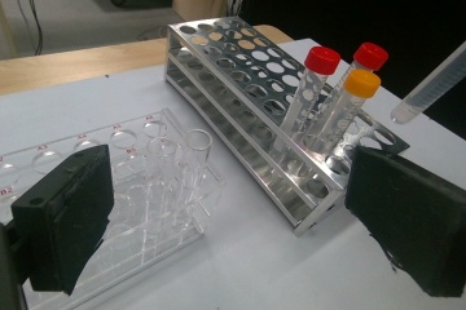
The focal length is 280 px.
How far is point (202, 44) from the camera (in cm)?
29.0
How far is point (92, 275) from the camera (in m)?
0.192
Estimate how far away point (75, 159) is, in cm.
8.4
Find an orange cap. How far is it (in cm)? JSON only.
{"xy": [361, 84], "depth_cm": 18.4}
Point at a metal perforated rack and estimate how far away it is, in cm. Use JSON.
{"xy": [233, 74], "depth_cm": 26.5}
